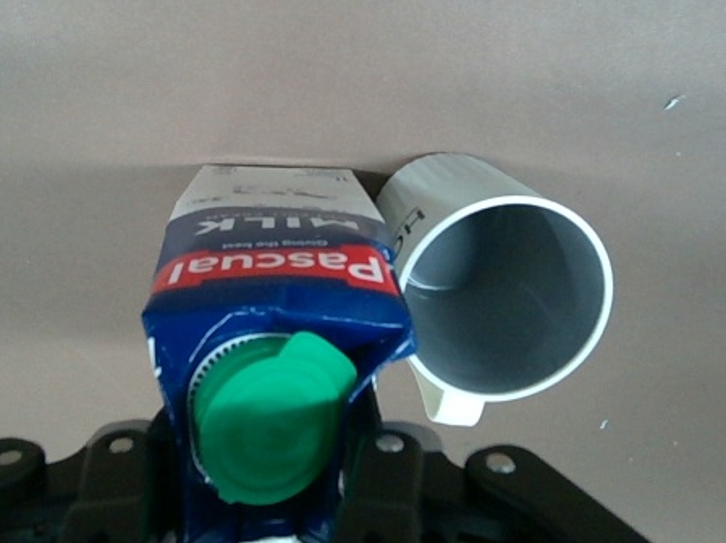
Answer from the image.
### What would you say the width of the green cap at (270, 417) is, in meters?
0.030

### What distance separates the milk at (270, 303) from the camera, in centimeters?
13.2

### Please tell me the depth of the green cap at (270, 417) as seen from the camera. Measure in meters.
0.122

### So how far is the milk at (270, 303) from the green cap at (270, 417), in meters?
0.023

